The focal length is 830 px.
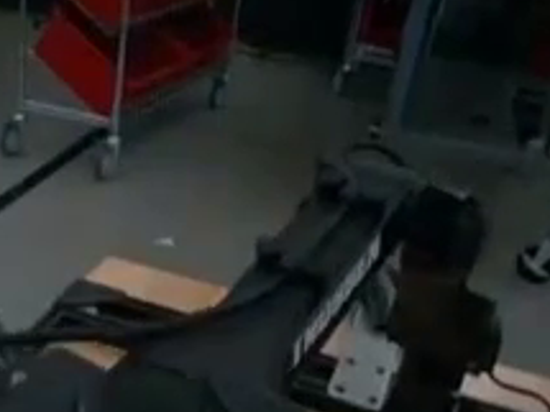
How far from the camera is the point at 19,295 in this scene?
7.762ft

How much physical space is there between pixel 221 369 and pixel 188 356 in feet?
0.048

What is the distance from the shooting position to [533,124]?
13.471ft

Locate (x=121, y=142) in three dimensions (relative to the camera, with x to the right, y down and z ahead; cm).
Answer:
(-67.7, -28.4, 363.7)

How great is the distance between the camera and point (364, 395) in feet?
2.723

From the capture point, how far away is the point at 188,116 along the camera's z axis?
4.119 meters

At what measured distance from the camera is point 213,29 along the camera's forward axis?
4.060 m

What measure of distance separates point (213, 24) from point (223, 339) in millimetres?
3819

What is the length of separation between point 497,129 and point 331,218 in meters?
3.826

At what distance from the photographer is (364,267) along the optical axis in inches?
17.35

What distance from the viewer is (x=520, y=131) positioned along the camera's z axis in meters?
4.087

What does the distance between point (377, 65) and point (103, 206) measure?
2.505 meters

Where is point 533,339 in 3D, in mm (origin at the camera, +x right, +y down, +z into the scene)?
(736, 399, 2669)

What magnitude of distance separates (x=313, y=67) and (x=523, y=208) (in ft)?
6.755

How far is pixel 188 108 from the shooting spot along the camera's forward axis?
13.943 feet

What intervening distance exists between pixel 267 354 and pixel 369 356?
21.13 inches

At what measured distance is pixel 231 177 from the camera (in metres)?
3.475

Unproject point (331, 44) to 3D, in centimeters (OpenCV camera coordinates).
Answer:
(28.1, -89.5, 491.8)
